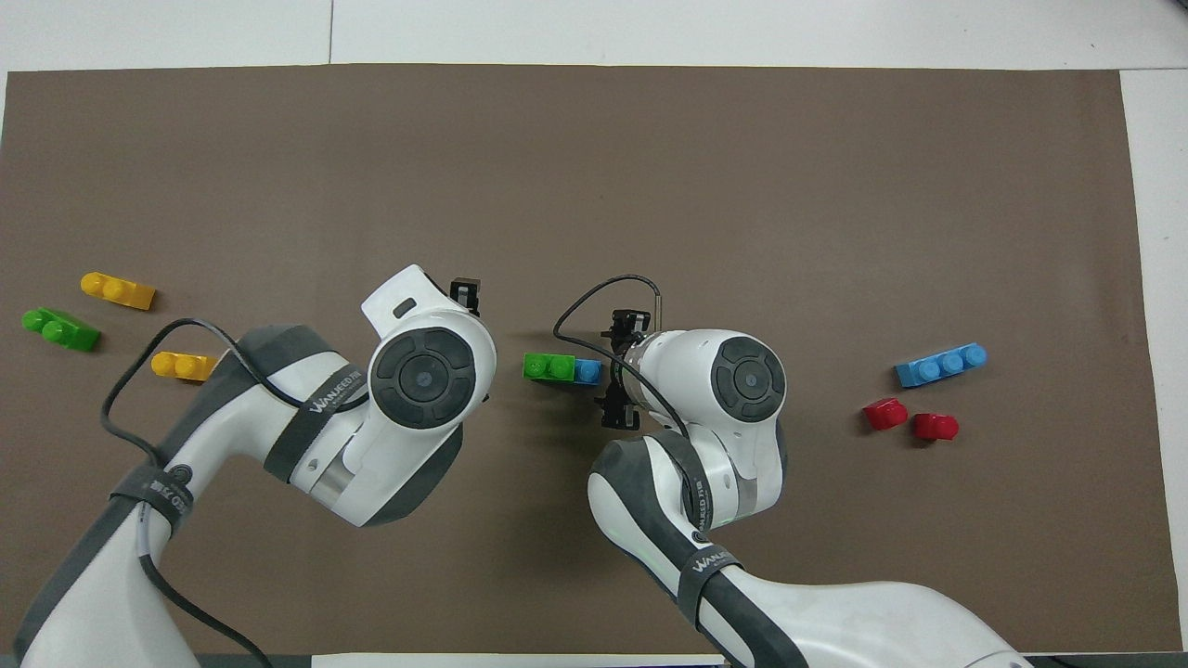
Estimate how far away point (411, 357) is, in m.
0.426
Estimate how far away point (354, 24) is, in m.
0.908
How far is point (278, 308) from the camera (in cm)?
85.8
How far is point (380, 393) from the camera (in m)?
0.422
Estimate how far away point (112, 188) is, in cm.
88.5
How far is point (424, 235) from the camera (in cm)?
87.7
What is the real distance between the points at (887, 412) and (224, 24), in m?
1.059
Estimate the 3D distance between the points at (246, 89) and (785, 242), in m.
0.784
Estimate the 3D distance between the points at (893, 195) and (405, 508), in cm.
75.9
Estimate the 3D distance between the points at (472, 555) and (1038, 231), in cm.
88.0
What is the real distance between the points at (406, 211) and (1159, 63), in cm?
107.9
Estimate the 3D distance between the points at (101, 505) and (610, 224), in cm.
76.8
